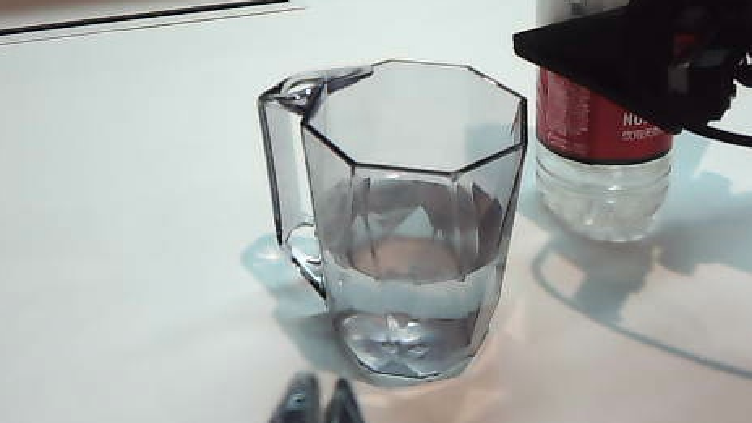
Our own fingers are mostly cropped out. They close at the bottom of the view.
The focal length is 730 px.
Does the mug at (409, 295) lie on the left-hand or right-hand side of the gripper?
Right.
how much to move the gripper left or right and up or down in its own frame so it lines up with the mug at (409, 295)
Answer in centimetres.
Right 1.3 centimeters, then down 10.4 centimeters.
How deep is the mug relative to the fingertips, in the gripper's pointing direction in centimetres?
Around 13.1 centimeters.
